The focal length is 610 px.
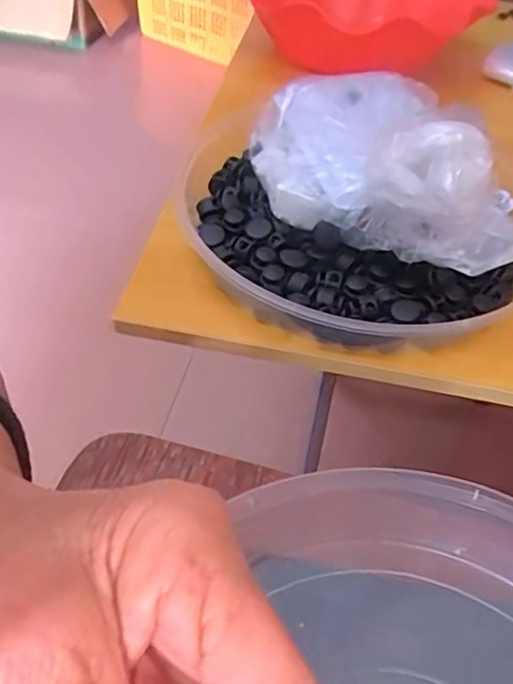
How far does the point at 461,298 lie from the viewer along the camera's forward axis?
1.183 ft

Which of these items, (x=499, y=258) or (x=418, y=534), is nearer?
(x=418, y=534)

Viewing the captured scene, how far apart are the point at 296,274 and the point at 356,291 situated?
37 millimetres

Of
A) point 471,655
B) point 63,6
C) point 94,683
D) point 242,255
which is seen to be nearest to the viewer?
point 94,683

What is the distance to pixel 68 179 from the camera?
1.931 m

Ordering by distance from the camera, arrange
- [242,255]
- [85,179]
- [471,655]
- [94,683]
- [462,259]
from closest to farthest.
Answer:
[94,683]
[471,655]
[462,259]
[242,255]
[85,179]

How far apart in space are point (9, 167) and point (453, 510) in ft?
6.489

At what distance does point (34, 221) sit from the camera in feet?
6.522

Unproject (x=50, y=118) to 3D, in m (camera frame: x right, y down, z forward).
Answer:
(-0.619, -0.670, 1.846)

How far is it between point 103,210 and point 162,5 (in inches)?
24.21

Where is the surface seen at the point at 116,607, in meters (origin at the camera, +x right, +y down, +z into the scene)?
(-0.028, 0.054, 0.122)

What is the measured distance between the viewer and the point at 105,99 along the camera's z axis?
1793 mm

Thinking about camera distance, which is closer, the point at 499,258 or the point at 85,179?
the point at 499,258

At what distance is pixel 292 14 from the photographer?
511 millimetres

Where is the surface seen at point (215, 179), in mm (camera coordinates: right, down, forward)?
(-28, -110, 418)

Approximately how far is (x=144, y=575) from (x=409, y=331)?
0.732 feet

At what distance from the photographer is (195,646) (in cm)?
11.7

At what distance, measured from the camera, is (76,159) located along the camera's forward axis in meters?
1.902

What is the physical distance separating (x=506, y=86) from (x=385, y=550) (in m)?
0.502

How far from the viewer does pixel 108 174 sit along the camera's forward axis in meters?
1.896

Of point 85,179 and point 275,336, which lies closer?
point 275,336

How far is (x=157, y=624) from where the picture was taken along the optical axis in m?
0.120

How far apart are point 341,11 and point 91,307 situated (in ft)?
5.104
